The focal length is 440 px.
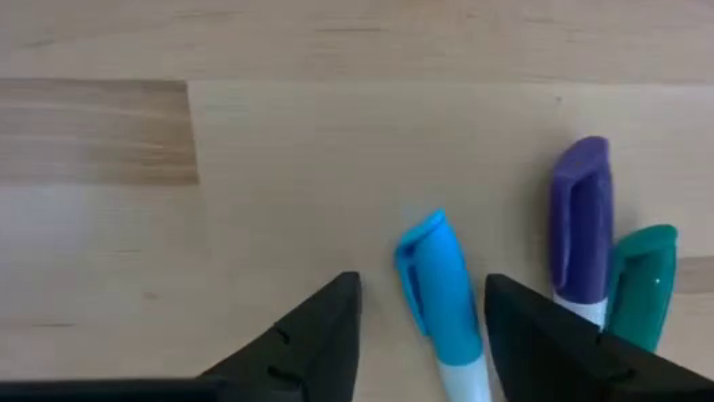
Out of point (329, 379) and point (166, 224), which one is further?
point (166, 224)

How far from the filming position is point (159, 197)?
9.6 centimetres

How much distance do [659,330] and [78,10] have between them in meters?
0.14

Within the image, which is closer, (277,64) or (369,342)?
(277,64)

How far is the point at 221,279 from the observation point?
0.10 meters

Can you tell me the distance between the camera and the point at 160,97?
8.9 cm

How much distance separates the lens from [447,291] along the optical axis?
98 mm

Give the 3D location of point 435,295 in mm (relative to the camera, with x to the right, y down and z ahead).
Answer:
(18, 21, 98)

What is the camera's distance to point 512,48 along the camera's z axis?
0.293 feet

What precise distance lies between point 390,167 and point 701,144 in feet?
0.24

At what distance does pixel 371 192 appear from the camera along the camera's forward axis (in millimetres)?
97

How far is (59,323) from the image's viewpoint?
0.340 feet

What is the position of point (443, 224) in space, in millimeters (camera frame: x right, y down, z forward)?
(19, 5, 97)

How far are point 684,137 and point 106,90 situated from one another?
125 mm

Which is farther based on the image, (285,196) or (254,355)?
(285,196)

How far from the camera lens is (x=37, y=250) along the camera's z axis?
9.8cm

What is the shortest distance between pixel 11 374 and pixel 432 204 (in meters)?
0.11

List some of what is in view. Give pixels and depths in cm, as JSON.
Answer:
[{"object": "blue marker", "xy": [436, 292], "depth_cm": 9.8}]
